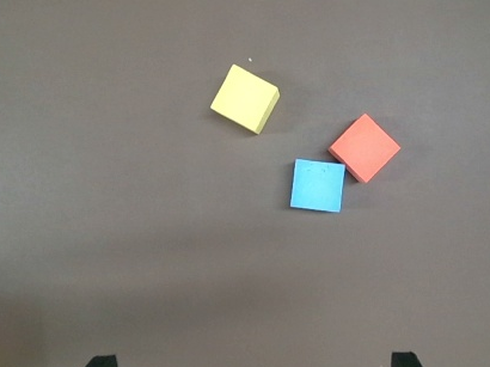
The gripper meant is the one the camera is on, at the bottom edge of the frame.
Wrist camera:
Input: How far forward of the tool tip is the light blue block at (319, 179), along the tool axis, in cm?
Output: 40.5 centimetres
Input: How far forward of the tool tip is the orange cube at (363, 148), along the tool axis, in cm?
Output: 40.4 centimetres
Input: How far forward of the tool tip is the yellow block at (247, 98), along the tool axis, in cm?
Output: 41.3 centimetres
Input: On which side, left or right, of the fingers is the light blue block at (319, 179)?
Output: Right
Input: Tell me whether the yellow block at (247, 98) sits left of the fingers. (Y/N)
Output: Y
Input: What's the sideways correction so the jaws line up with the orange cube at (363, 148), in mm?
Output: Right: 108 millimetres
